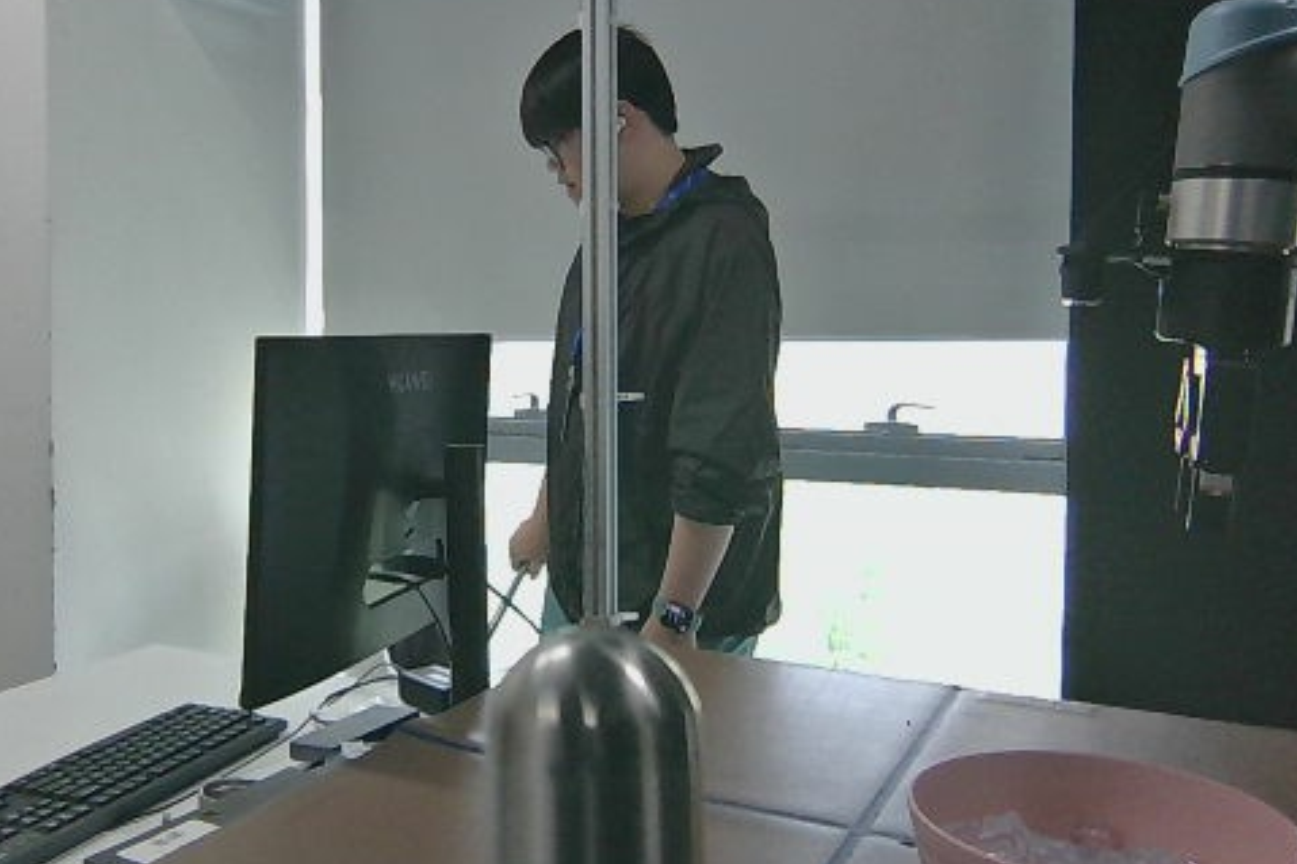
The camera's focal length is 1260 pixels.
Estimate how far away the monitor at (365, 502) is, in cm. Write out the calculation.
Physical size ≈ 31.7 cm
Edge pixels: (364, 660), (367, 338)
Size in the image = √((367 - 364)² + (660 - 338)²) = 322 px
Distance = focal length · physical size / size in the image = 1260 · 31.7 / 322 = 124.0 cm
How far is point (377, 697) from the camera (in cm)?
152.3
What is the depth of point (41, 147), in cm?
226.5
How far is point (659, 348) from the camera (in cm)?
166.7
